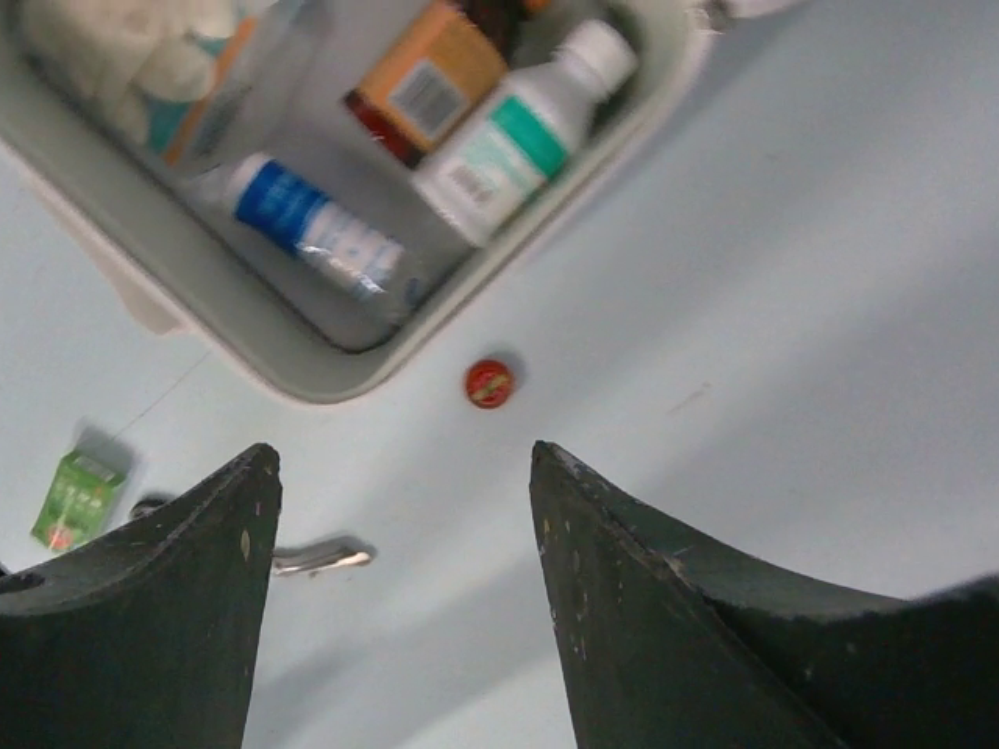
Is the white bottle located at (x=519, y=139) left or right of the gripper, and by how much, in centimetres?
4.7 centimetres right

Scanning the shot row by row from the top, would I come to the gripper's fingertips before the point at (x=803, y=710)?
yes

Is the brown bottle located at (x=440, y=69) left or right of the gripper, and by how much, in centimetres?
1.4 centimetres right

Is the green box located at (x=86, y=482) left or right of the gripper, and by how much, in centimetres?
18.3 centimetres left

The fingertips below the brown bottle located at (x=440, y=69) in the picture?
yes

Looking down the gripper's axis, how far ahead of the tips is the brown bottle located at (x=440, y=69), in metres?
0.190 metres

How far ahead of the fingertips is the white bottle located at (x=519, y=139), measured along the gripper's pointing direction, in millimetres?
171 millimetres

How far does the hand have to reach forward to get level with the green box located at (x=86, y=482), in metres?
0.114 metres

